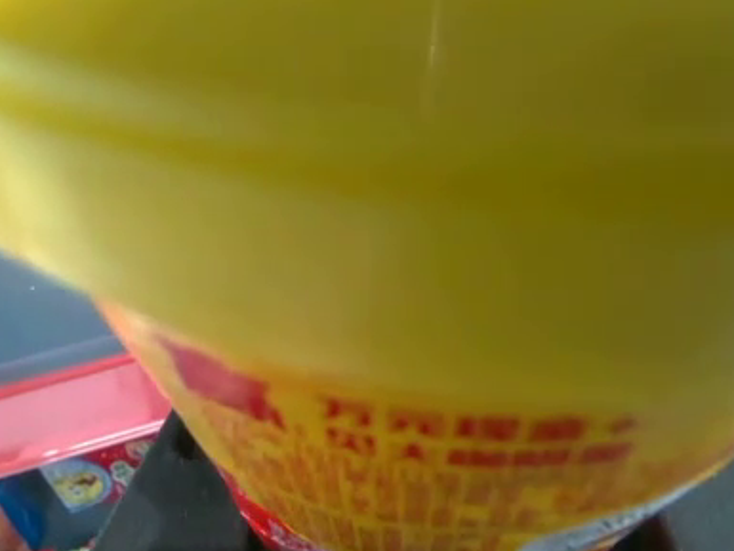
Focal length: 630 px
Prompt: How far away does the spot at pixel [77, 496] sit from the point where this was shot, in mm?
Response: about 635 mm

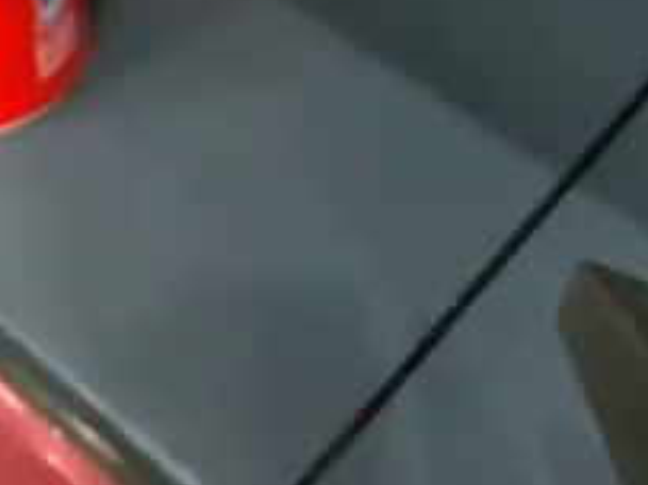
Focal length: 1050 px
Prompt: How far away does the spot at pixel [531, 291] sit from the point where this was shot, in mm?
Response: about 271 mm

